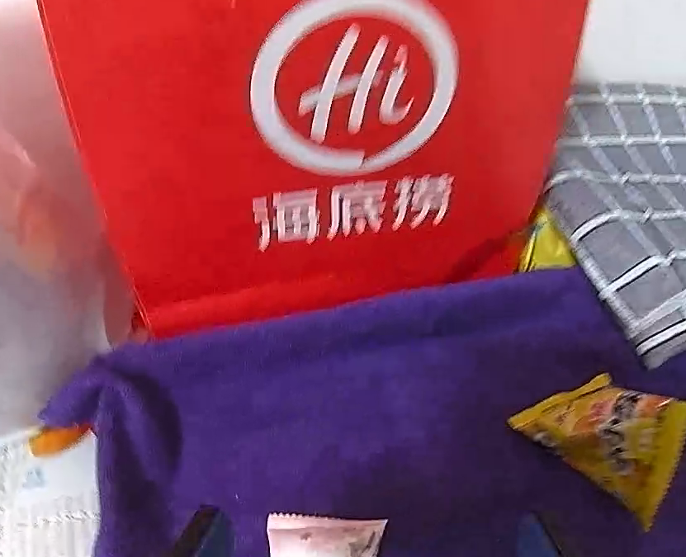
Give me the depth of the point at [478, 423].
9.8 inches
How much is the distance from the point at [343, 310] to the point at [357, 51]?
5.3 inches
From where this photo was taken, how far away is the point at [392, 394]?
10.4 inches
